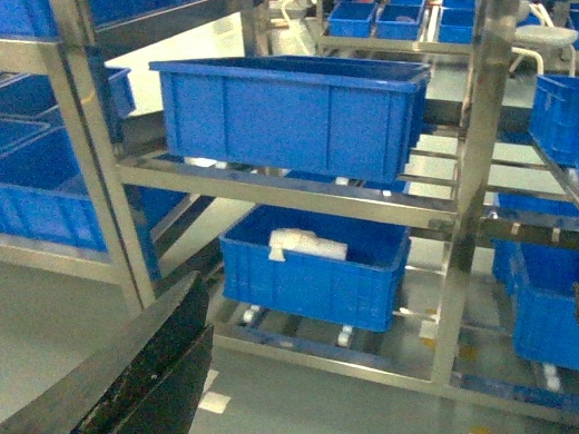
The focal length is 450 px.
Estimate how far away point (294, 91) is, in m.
0.740
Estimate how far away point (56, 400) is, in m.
0.065
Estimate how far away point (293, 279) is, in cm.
101.7
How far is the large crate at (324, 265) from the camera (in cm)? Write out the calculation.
Actual size ≈ 41.4 cm
Edge pixels: (220, 244), (399, 281)
Size in the image = √((399 - 220)² + (281 - 244)²) = 183 px
Distance = focal length · actual size / size in the image = 450 · 41.4 / 183 = 101.8 cm
